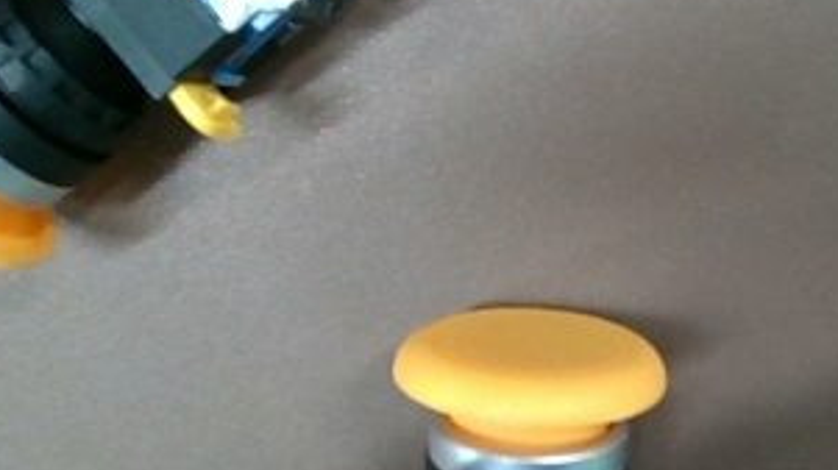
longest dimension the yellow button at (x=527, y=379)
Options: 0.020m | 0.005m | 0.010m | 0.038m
0.038m
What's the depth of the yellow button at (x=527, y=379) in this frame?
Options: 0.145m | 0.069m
0.145m
